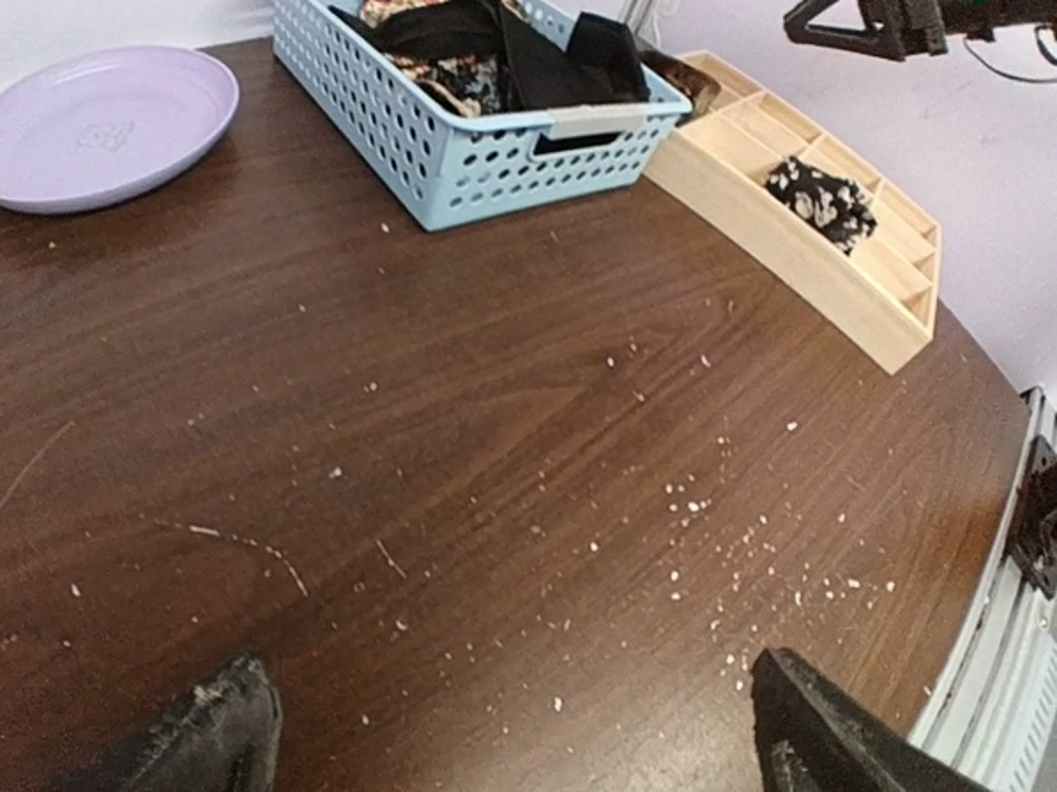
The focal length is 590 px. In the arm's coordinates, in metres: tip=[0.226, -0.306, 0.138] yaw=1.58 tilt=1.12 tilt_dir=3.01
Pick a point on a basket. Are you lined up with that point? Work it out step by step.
Basket: at (458, 168)
Spot straight below the gripper: (417, 735)
Gap right in the image ~ -0.013 m (measured parallel to the ground, though from here the point appears right of the landing spot)
Gap up in the image ~ 0.262 m
Image right, in the arm's axes = (cos(yaw), sin(yaw)) = (cos(1.58), sin(1.58)) = (-0.009, 1.000)
Image up, in the arm's axes = (-sin(yaw), cos(yaw)) = (-1.000, -0.009)
Move = gap right * image right + gap up * image up = -0.013 * (-0.009, 1.000) + 0.262 * (-1.000, -0.009) = (-0.262, -0.015) m
Target = tip + move = (0.226, -0.306) + (-0.262, -0.015) = (-0.036, -0.321) m
Length of the move = sqrt((-0.262)**2 + (-0.015)**2) = 0.262 m
Lined up (within 0.02 m)? 0.262 >= 0.02, so no
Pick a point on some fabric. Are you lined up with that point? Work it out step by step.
Fabric: at (831, 204)
Spot straight below the gripper: (417, 735)
Gap right in the image ~ 0.249 m
Gap up in the image ~ 0.318 m
Image right, in the arm's axes = (cos(yaw), sin(yaw)) = (cos(1.58), sin(1.58)) = (-0.009, 1.000)
Image up, in the arm's axes = (-sin(yaw), cos(yaw)) = (-1.000, -0.009)
Move = gap right * image right + gap up * image up = 0.249 * (-0.009, 1.000) + 0.318 * (-1.000, -0.009) = (-0.320, 0.246) m
Target = tip + move = (0.226, -0.306) + (-0.320, 0.246) = (-0.094, -0.060) m
Length of the move = sqrt((-0.320)**2 + 0.246**2) = 0.404 m
Lined up (within 0.02 m)? 0.404 >= 0.02, so no
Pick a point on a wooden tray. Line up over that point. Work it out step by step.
Wooden tray: at (877, 292)
Spot straight below the gripper: (417, 735)
Gap right in the image ~ 0.298 m
Gap up in the image ~ 0.272 m
Image right, in the arm's axes = (cos(yaw), sin(yaw)) = (cos(1.58), sin(1.58)) = (-0.009, 1.000)
Image up, in the arm's axes = (-sin(yaw), cos(yaw)) = (-1.000, -0.009)
Move = gap right * image right + gap up * image up = 0.298 * (-0.009, 1.000) + 0.272 * (-1.000, -0.009) = (-0.275, 0.296) m
Target = tip + move = (0.226, -0.306) + (-0.275, 0.296) = (-0.049, -0.010) m
Length of the move = sqrt((-0.275)**2 + 0.296**2) = 0.404 m
Lined up before the move (within 0.02 m)? 0.404 >= 0.02, so no
